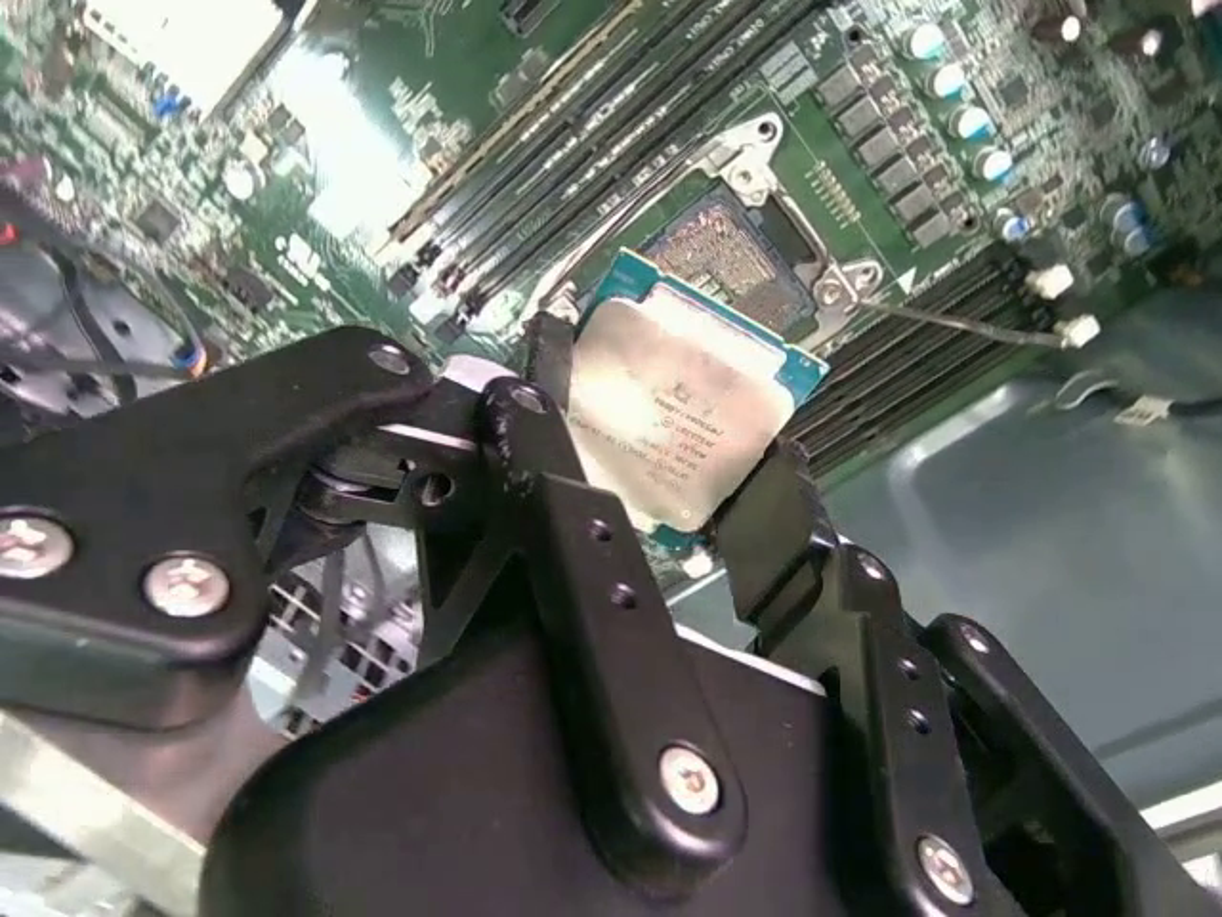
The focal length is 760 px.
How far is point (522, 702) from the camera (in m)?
0.069
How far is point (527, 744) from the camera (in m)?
0.066
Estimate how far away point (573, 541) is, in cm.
8.1
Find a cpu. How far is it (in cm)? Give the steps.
Pixel: (692, 392)
Edge pixels: (573, 344), (763, 455)
Apparent size = sqrt((763 - 573)**2 + (455 - 344)**2) = 220 px
Actual size ~ 4.3 cm
Depth = focal length * actual size / apparent size = 760 * 4.3 / 220 = 14.9 cm
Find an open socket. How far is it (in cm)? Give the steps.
Pixel: (736, 255)
Edge pixels: (678, 217), (797, 324)
Apparent size = sqrt((797 - 678)**2 + (324 - 217)**2) = 160 px
Actual size ~ 5.3 cm
Depth = focal length * actual size / apparent size = 760 * 5.3 / 160 = 25.2 cm
